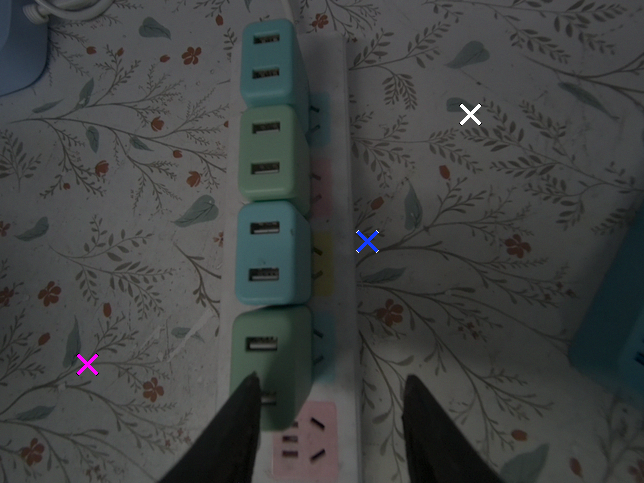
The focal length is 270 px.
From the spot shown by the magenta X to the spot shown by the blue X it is 208 millimetres.
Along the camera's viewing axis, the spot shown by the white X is 186 millimetres out.
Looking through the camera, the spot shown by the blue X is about 182 millimetres away.
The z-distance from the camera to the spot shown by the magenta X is 195 millimetres.
